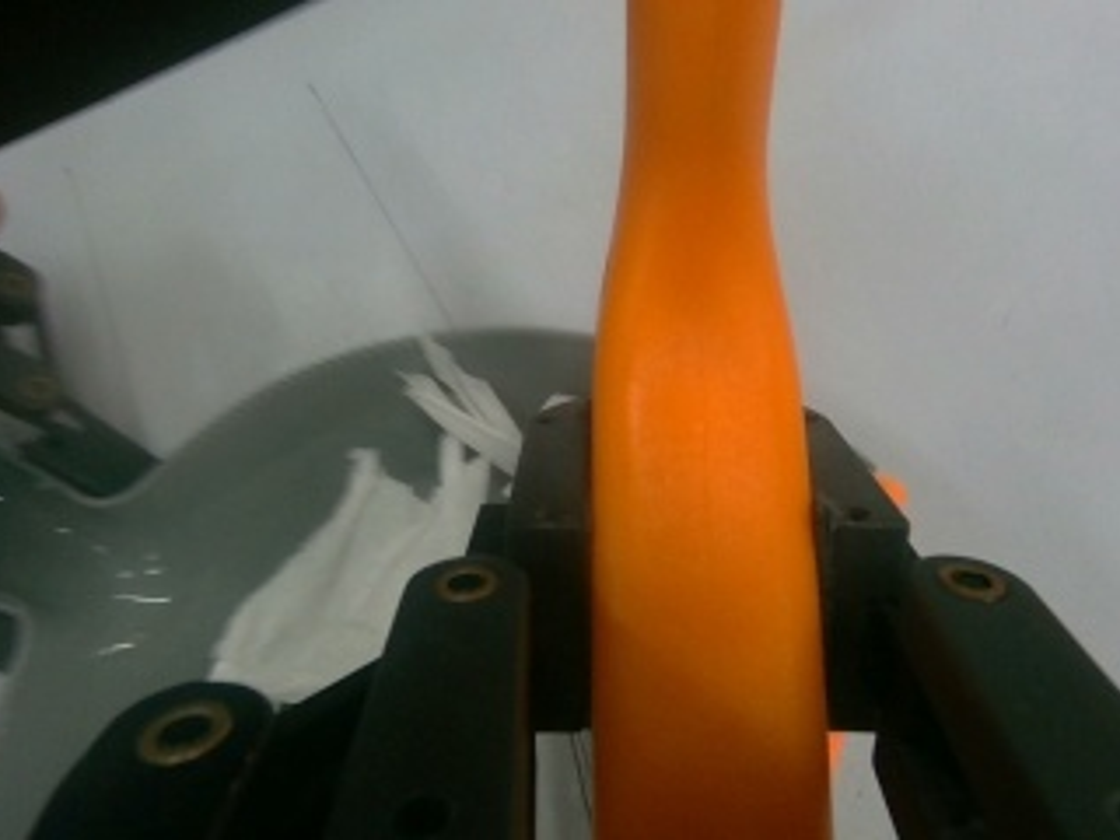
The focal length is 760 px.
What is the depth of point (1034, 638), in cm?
6.3
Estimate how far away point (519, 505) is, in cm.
8.2
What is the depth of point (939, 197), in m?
0.208
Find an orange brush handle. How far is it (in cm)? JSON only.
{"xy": [712, 715], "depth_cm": 7.1}
